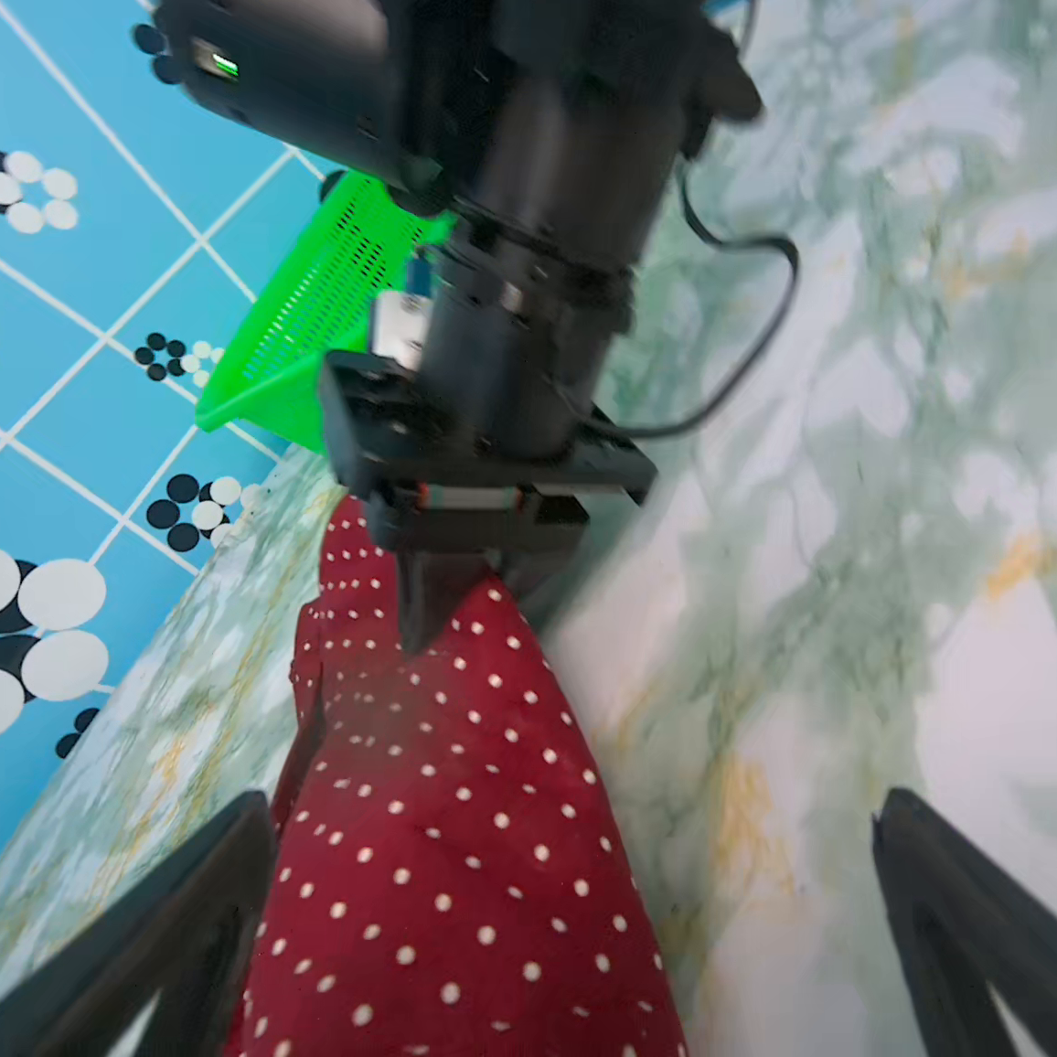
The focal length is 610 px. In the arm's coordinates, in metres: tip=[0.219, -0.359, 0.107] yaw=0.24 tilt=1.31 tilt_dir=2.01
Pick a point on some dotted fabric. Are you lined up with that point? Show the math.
Dotted fabric: pixel (454, 929)
Going straight down, the gripper lands at: (794, 936)
Error right in the image ~ -0.057 m
Error up in the image ~ -0.001 m
Image right, in the arm's axes = (cos(yaw), sin(yaw)) = (cos(0.24), sin(0.24)) = (0.971, 0.238)
Image up, in the arm's axes = (-sin(yaw), cos(yaw)) = (-0.238, 0.971)
Move = error right * image right + error up * image up = -0.057 * (0.971, 0.238) + (-0.001) * (-0.238, 0.971) = (-0.055, -0.015) m
New position = tip + move = (0.219, -0.359) + (-0.055, -0.015) = (0.164, -0.374) m
Distance to move = sqrt((-0.055)**2 + (-0.015)**2) = 0.057 m
Lined up (within 0.02 m)? 0.057 >= 0.02, so no
